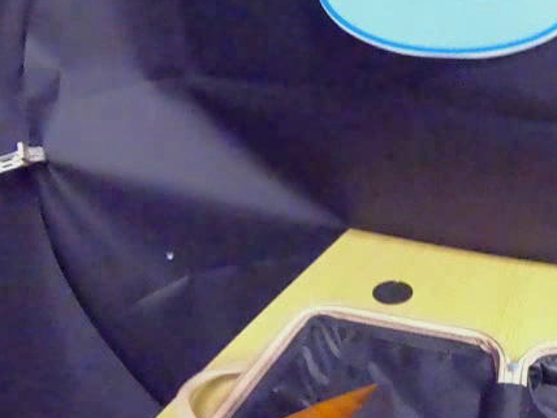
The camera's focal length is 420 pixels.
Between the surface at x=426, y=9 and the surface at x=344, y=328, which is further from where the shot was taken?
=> surface at x=344, y=328
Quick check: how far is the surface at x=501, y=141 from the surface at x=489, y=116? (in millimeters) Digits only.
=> 38
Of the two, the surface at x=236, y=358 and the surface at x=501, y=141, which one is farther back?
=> surface at x=236, y=358
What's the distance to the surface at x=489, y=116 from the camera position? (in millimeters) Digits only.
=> 383
